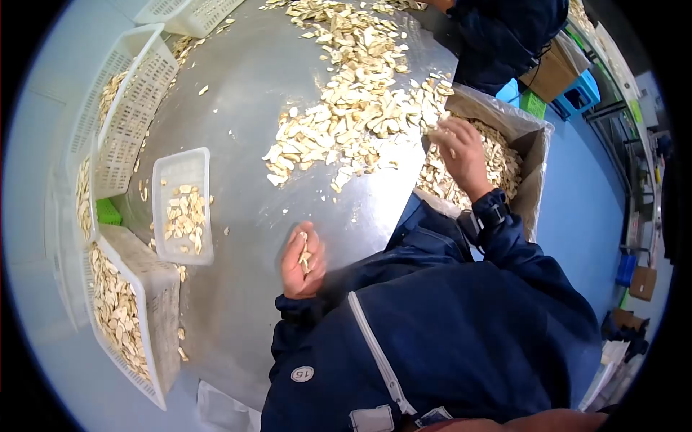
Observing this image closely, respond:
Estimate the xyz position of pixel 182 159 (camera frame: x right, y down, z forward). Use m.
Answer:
(-0.381, -0.117, 0.428)

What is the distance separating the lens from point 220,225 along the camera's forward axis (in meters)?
0.437

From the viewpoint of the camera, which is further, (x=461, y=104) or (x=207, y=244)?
(x=461, y=104)

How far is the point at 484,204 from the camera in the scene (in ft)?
1.094

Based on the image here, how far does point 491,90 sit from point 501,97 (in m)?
0.197

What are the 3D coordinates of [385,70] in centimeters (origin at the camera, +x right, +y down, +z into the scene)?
(10.0, -30.1, 41.0)

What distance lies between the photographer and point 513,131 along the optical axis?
0.524 m

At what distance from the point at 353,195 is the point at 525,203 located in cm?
57.8

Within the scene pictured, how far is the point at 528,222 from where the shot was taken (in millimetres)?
465

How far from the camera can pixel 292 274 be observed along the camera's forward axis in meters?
0.373

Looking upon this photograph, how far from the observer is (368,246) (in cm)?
42.4

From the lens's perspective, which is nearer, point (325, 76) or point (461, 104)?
point (325, 76)

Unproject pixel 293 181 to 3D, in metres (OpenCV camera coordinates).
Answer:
(-0.091, -0.054, 0.430)

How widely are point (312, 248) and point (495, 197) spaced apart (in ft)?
1.101

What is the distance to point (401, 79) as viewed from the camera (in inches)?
16.24

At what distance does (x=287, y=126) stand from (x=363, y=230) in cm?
26.0

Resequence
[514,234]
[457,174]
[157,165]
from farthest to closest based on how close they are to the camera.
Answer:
1. [157,165]
2. [457,174]
3. [514,234]

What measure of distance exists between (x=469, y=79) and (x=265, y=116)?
591mm

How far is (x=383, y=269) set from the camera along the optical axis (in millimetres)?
386

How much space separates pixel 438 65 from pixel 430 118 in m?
0.159

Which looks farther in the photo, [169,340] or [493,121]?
[493,121]

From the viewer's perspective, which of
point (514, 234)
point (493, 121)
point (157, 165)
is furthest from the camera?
point (493, 121)

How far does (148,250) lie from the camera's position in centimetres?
40.3
